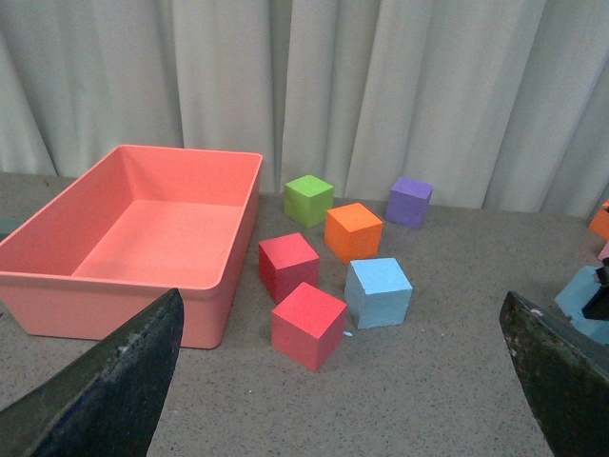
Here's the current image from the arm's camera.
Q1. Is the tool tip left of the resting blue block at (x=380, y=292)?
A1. yes

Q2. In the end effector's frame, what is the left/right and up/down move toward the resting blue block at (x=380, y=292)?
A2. right: 7.8 centimetres, down: 20.2 centimetres

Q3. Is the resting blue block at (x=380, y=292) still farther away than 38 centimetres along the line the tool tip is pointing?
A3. no

